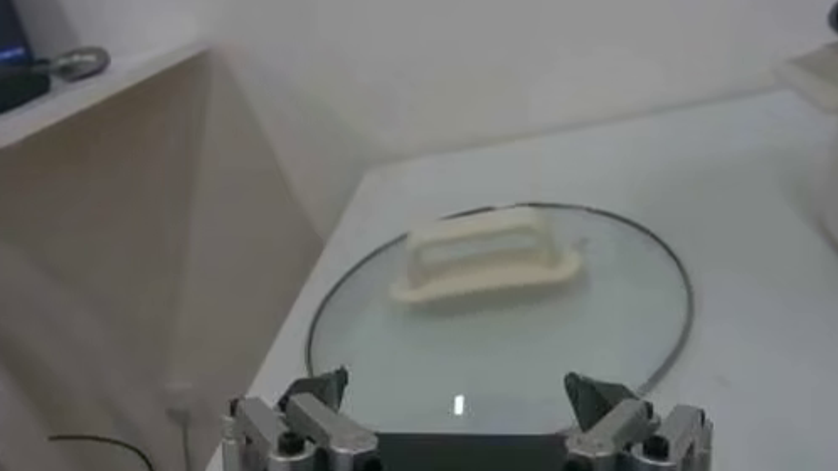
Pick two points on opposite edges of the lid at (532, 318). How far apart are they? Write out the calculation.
Real size: about 27.8 cm
Edge pixels: (315, 318), (690, 318)
Size in the image = 690 - 315 = 375 px
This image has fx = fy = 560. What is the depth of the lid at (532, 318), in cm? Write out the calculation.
Depth = focal length * real size / size in the image = 560 * 27.8 / 375 = 41.5 cm
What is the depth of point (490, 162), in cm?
64.2
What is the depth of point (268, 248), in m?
0.84
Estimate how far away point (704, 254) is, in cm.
39.8
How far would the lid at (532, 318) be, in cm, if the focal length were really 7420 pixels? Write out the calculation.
Depth = focal length * real size / size in the image = 7420 * 27.8 / 375 = 550.1 cm
